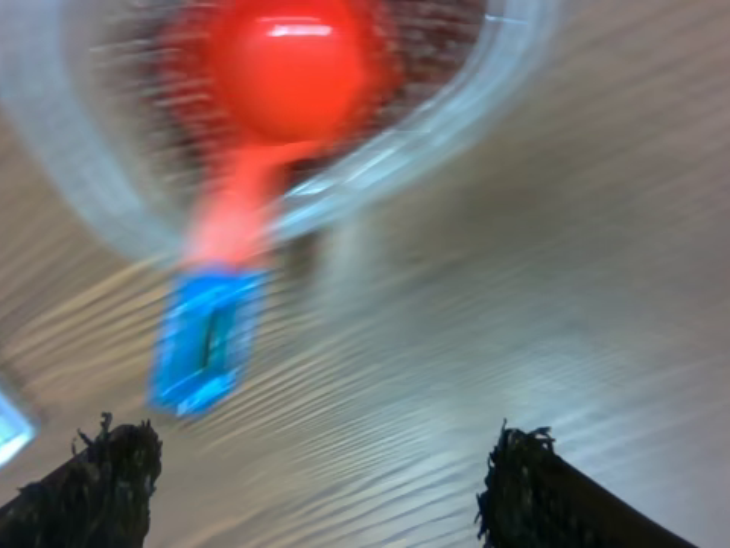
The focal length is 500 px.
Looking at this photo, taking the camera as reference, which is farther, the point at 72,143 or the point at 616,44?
the point at 72,143

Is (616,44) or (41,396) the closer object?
(616,44)

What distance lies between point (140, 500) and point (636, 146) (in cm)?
22.1

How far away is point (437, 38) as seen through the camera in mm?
194

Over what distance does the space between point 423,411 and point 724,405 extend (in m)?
0.140

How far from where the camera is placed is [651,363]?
0.791 ft

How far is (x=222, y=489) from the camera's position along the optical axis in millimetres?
294

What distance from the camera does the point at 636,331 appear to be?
0.778ft

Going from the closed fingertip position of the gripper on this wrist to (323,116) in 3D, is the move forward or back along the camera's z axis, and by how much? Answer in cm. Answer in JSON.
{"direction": "forward", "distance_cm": 7.9}

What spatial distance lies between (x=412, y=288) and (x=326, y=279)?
0.141 ft

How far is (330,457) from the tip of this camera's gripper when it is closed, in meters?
0.196

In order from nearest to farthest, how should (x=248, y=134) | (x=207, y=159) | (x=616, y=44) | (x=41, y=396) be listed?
(x=248, y=134)
(x=616, y=44)
(x=207, y=159)
(x=41, y=396)

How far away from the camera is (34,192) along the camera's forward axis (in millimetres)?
251

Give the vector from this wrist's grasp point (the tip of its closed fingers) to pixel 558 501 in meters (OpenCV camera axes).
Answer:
(0.035, -0.001, -0.021)

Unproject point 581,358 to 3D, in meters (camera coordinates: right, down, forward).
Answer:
(0.103, 0.040, 0.244)

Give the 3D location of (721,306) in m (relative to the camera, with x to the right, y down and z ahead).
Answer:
(0.158, 0.015, 0.230)

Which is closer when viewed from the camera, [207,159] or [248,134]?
[248,134]

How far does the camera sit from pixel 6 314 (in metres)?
0.275

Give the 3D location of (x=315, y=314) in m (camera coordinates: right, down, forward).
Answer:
(-0.026, 0.021, 0.253)

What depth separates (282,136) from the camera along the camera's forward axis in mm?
168

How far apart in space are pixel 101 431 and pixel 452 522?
8.52 inches

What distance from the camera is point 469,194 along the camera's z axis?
227 mm

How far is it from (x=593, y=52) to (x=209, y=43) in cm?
15.2

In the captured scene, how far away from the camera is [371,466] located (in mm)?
276

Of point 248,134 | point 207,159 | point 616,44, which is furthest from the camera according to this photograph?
point 207,159

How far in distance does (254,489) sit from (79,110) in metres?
0.231

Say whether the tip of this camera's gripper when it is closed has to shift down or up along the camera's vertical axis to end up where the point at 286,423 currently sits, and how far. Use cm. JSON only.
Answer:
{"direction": "down", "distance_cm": 5.0}
